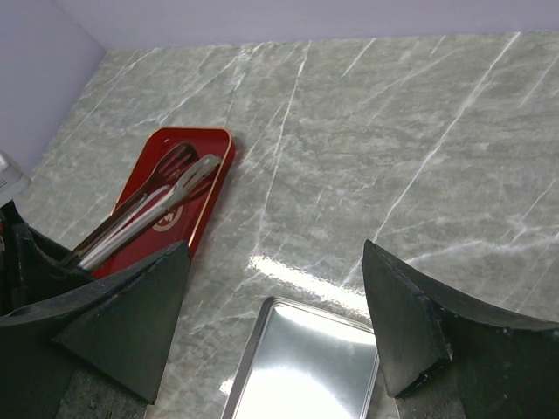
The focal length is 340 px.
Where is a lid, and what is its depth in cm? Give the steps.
Pixel: (306, 367)
Edges: (242, 355), (372, 393)
Span in pixels = √((372 − 242)² + (393 − 355)²) = 135 px
True span ≈ 12.4 cm
Depth = focal length × true span ÷ span in pixels = 340 × 12.4 ÷ 135 = 31.2 cm
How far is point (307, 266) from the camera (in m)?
0.337
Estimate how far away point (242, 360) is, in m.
0.328
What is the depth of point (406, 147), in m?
0.341
